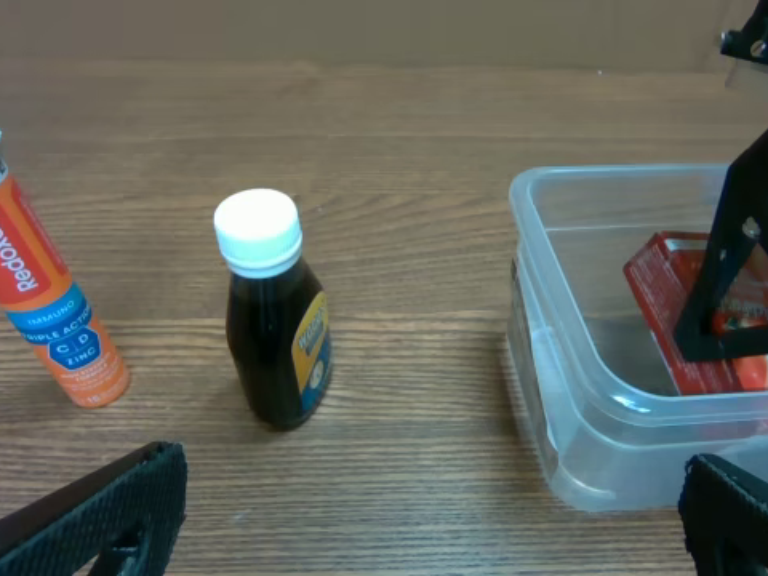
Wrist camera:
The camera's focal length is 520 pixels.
To tow the white cap at pixel (x=255, y=215) further from the centre of the photo, which side of it should the rope be tied to, right or left?
Answer:
left
For the container at pixel (x=613, y=426) to come early in a sideways sweep across the picture, which side should the sweep start on, left or right?
Answer:
right
